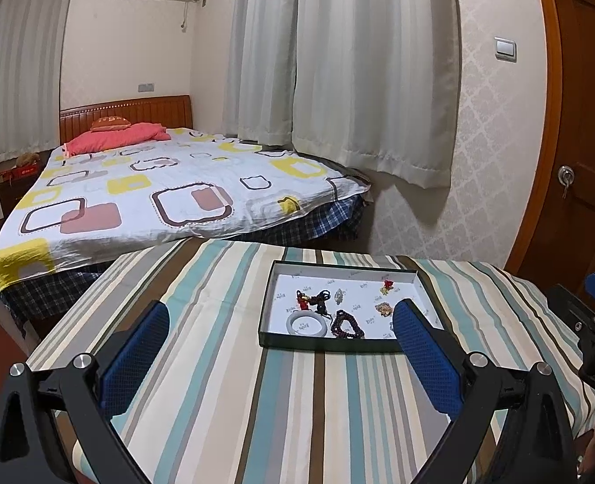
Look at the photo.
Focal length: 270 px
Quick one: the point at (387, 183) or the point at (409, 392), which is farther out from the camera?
point at (387, 183)

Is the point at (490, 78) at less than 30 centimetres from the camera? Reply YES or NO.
NO

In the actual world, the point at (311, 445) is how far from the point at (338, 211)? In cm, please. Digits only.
92.5

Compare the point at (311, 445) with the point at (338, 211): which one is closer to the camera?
point at (311, 445)

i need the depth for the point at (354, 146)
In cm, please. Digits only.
110.7

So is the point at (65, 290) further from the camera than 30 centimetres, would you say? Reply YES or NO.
YES

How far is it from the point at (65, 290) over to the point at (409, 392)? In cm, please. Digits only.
80.3

